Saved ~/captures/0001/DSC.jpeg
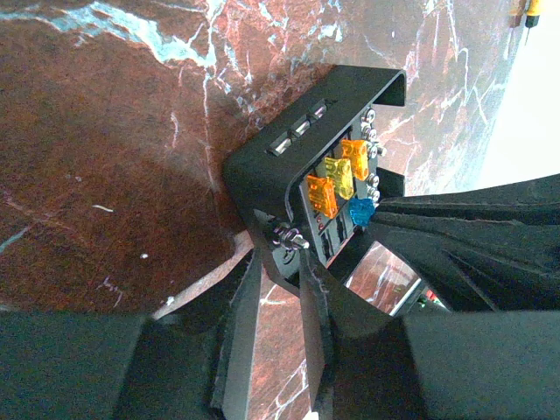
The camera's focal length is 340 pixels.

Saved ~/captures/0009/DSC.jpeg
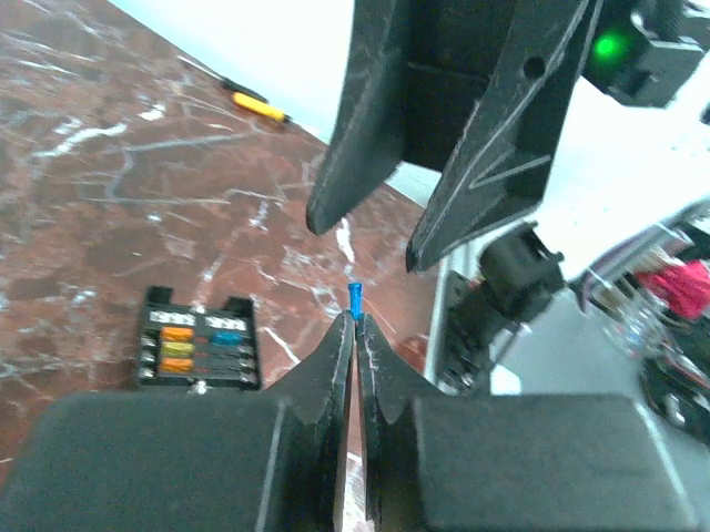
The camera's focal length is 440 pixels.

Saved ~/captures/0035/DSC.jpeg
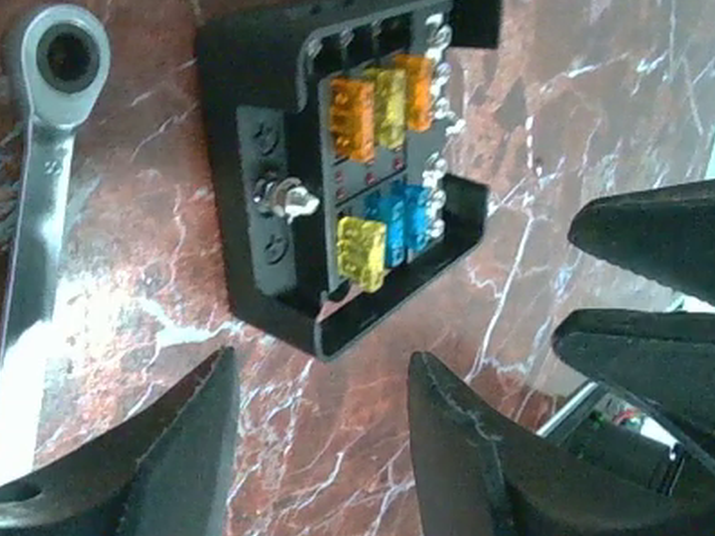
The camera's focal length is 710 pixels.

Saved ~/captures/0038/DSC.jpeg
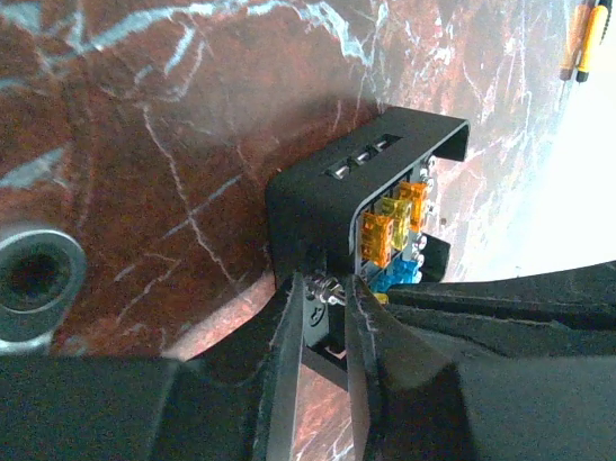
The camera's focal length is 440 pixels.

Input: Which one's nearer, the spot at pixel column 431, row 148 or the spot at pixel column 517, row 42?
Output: The spot at pixel column 431, row 148 is nearer.
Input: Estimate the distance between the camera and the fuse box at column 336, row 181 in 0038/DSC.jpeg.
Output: Close to 5.3 inches.
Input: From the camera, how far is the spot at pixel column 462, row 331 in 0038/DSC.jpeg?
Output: 5.1 inches from the camera.
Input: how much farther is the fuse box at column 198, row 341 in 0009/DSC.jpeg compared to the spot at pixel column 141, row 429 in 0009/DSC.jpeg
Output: Looks like 11.2 inches.
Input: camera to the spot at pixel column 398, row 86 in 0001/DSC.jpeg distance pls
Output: Estimated at 6.0 inches.
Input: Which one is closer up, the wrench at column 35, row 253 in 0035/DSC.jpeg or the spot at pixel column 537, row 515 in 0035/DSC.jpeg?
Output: The spot at pixel column 537, row 515 in 0035/DSC.jpeg is nearer the lens.
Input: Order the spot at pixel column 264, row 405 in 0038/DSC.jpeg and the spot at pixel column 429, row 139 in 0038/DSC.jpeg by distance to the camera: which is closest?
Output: Looks like the spot at pixel column 264, row 405 in 0038/DSC.jpeg.
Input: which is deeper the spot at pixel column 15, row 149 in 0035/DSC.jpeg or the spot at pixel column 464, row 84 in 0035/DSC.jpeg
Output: The spot at pixel column 464, row 84 in 0035/DSC.jpeg is the farther one.
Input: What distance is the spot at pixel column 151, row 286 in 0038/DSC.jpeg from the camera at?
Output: Estimated at 4.5 inches.
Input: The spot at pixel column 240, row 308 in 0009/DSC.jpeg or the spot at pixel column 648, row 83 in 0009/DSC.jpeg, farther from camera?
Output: The spot at pixel column 240, row 308 in 0009/DSC.jpeg is further away.
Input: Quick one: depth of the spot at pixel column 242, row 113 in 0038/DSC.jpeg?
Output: 4.7 inches from the camera.
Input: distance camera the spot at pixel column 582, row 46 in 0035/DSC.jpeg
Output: That's 13.5 inches.
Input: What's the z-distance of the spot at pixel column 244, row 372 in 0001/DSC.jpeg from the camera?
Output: The spot at pixel column 244, row 372 in 0001/DSC.jpeg sits about 4.1 inches away.
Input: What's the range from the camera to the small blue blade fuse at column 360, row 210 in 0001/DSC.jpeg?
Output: Roughly 6.6 inches.
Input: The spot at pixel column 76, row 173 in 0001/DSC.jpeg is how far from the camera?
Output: Approximately 3.6 inches.
